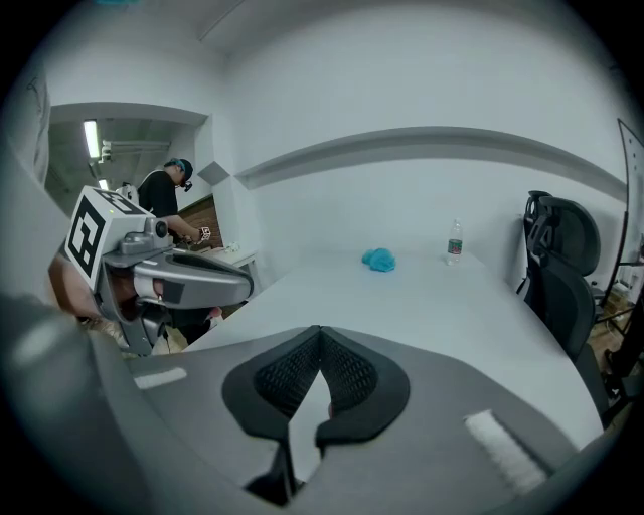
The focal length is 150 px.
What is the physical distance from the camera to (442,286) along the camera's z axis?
474 mm

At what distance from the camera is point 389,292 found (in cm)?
50.4

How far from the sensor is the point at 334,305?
1.567ft

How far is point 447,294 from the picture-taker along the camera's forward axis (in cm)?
42.7

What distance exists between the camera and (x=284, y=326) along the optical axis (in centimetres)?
40.5

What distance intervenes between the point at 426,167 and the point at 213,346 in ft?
4.26

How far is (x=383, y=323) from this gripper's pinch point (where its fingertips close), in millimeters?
343

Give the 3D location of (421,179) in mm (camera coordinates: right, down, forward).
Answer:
(609, -473, 794)

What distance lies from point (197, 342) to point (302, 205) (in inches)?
42.69

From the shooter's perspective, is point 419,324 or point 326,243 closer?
point 419,324

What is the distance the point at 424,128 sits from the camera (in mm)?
605

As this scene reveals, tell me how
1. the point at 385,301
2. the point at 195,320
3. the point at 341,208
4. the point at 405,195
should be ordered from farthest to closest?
the point at 341,208
the point at 405,195
the point at 385,301
the point at 195,320

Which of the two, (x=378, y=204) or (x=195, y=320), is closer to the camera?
(x=195, y=320)

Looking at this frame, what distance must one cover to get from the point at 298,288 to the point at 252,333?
0.860 feet

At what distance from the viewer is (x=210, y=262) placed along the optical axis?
13.0 cm

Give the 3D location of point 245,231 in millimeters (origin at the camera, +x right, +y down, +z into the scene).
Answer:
(-753, -229, 1368)

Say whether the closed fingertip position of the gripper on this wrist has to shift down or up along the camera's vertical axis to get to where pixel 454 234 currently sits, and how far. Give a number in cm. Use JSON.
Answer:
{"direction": "up", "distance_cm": 14.8}

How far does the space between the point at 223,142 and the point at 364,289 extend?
164.1 cm

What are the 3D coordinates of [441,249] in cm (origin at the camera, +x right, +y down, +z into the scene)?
(78.6, -3.7, 86.6)

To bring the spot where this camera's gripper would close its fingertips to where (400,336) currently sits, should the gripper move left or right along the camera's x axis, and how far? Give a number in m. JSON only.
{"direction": "right", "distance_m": 0.196}

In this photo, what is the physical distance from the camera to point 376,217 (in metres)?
0.98

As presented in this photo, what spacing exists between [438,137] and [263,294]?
129.6cm

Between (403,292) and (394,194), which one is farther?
(394,194)

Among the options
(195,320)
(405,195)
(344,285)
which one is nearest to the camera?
(195,320)

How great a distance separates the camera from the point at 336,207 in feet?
3.52

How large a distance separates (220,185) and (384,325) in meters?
1.73

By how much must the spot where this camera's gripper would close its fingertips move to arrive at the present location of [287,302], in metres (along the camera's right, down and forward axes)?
(-0.119, 0.112, 0.410)
